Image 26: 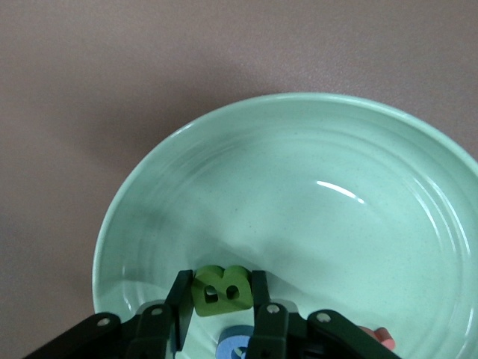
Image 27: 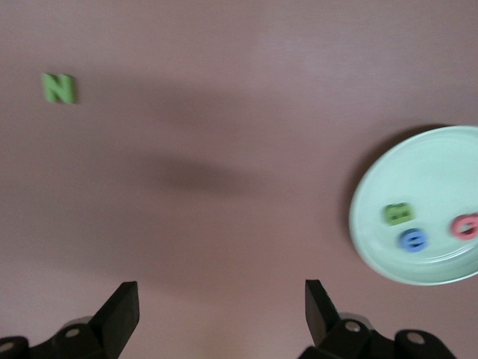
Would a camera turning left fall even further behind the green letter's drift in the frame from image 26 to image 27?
yes

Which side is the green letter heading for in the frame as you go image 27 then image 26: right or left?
left

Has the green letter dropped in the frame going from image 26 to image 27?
no

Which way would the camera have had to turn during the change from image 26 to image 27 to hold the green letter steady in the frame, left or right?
right

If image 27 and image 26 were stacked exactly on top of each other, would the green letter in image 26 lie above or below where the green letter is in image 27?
below

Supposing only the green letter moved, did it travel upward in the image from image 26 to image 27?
yes

